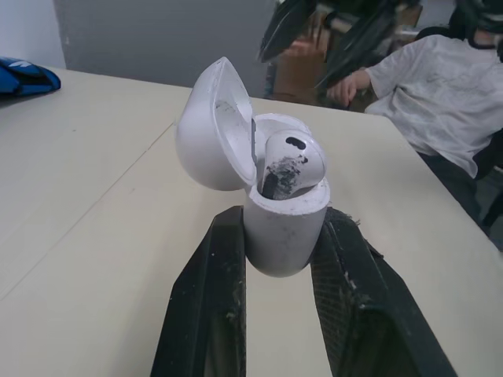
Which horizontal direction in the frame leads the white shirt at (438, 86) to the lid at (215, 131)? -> Left
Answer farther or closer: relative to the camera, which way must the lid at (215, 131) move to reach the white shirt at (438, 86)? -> Farther
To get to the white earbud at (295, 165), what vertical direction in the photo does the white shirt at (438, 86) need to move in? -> Down
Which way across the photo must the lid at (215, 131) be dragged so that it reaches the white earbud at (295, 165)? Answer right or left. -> Right
